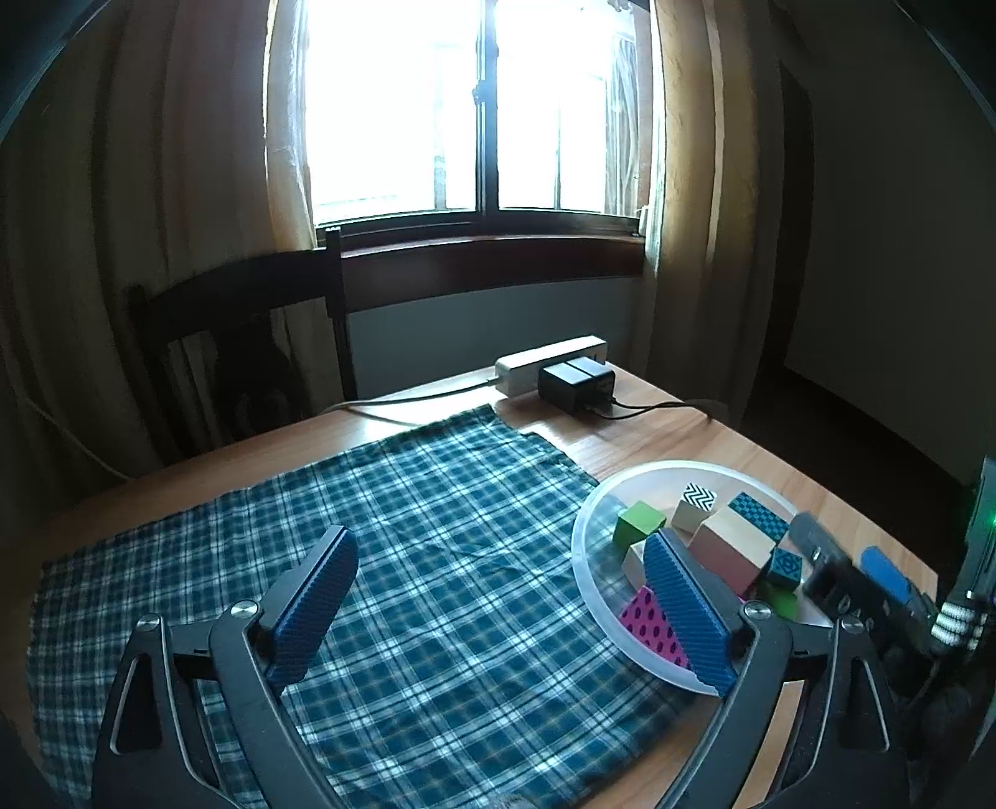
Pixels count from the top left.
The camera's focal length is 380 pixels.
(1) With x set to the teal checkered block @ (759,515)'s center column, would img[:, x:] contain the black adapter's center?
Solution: no
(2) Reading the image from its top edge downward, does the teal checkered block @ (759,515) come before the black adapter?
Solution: no
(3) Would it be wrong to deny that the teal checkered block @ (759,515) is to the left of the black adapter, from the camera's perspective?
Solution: no
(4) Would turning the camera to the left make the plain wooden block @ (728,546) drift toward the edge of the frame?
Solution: yes
